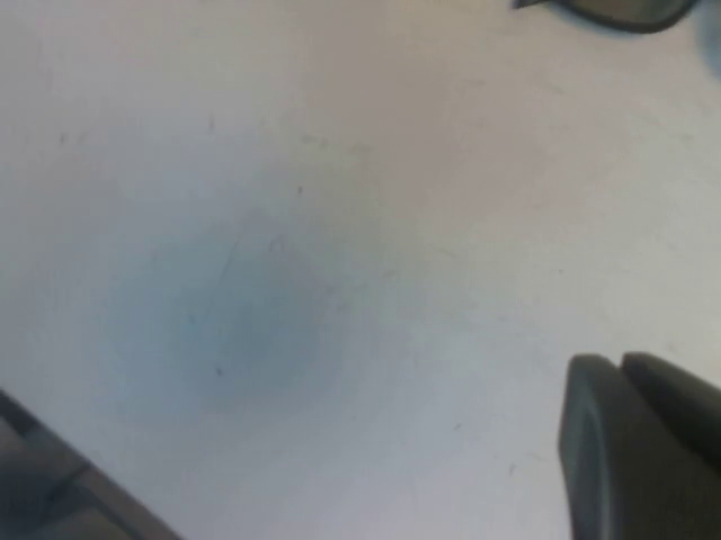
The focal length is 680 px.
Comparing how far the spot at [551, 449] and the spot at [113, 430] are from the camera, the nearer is the spot at [551, 449].
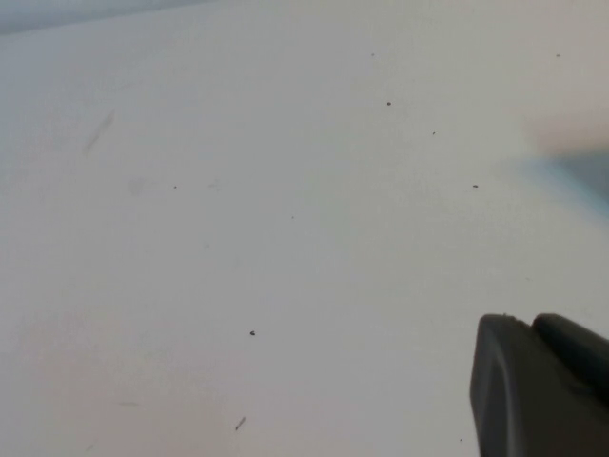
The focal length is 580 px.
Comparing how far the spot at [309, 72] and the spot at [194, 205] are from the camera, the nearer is the spot at [194, 205].
